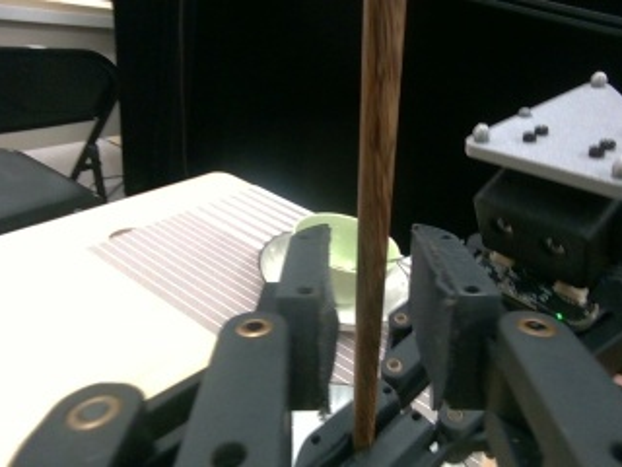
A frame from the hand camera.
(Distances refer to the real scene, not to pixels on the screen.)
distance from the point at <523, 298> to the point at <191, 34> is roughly 154.1 cm
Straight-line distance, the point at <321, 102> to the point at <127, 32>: 63.2 cm.
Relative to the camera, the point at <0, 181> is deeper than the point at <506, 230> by 84.8 cm.
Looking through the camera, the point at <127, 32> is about 131.3 cm away.
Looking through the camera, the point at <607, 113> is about 14.0 cm away.
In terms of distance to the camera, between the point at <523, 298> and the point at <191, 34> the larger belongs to the point at <191, 34>.
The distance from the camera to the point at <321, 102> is 131.7 cm.
